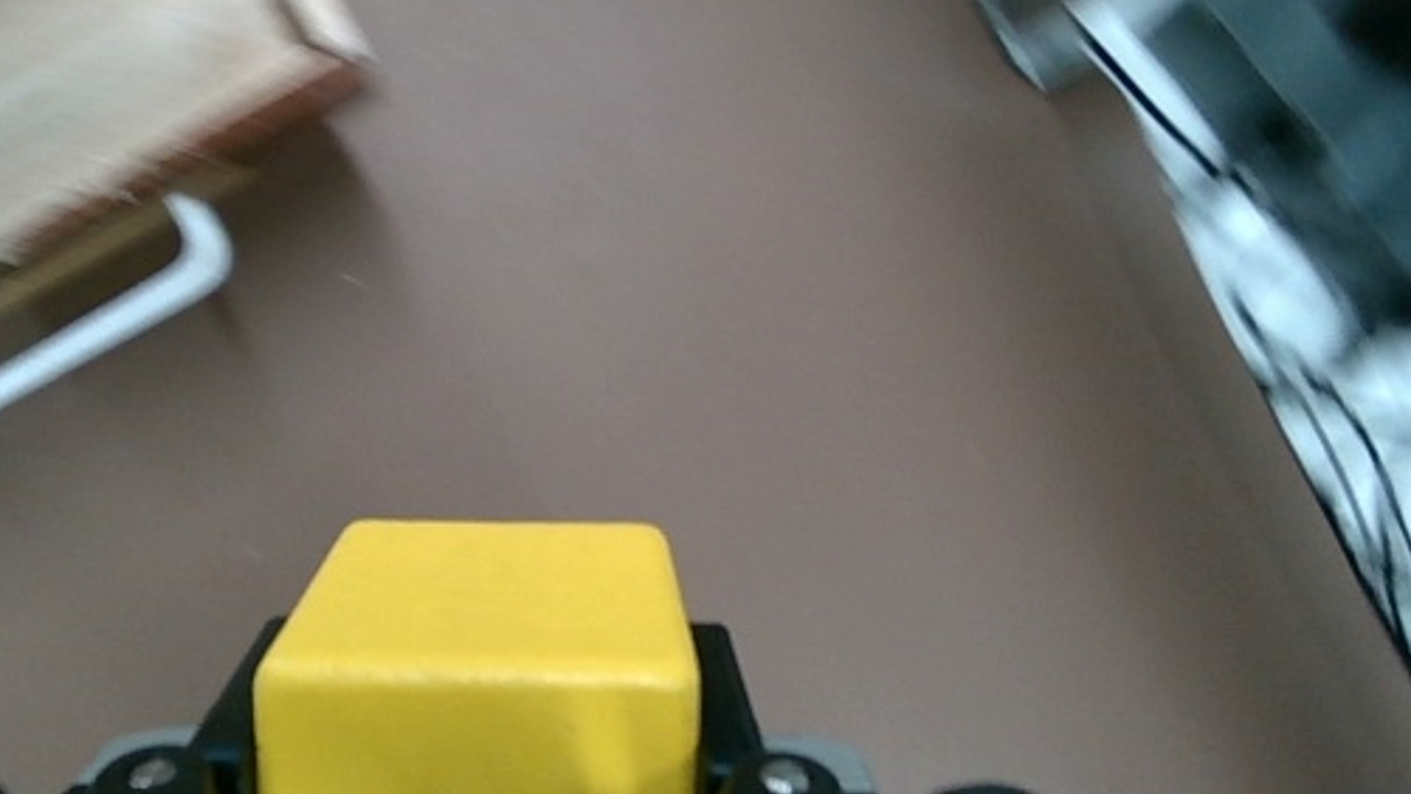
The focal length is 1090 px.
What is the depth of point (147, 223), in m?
0.388
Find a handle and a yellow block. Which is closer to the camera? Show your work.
Handle: pixel (195, 274), depth ~ 39.9 cm
Yellow block: pixel (477, 691), depth ~ 12.0 cm
Depths: 12.0 < 39.9
Closer to the camera: yellow block
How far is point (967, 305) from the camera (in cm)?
58.3
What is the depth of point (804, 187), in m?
0.577
